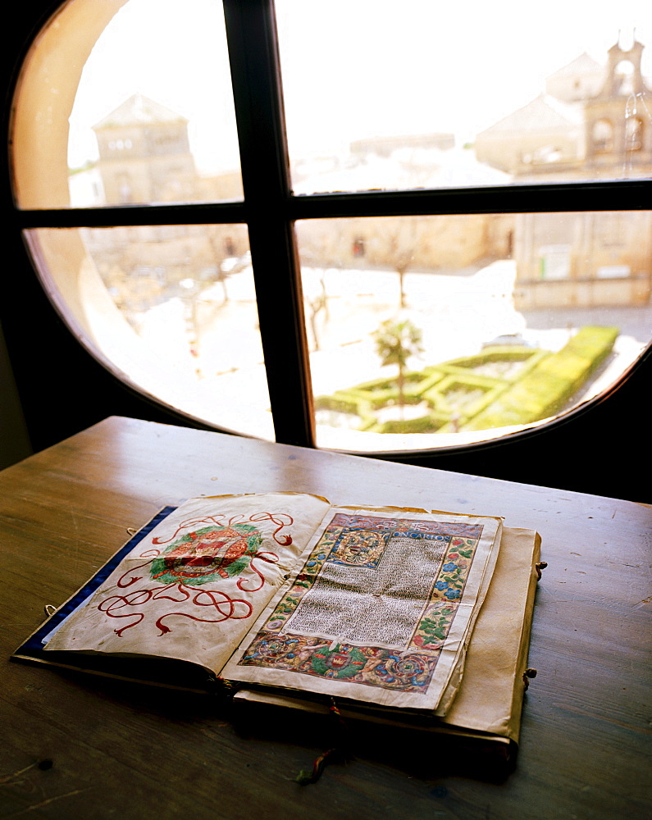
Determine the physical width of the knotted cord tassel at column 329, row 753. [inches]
0.6
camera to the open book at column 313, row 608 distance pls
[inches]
35.8
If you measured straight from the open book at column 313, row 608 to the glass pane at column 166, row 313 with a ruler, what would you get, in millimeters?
936
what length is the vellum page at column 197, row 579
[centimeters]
28.8
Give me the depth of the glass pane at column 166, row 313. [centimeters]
174.3
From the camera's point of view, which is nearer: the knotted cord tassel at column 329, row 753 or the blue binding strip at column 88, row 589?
knotted cord tassel
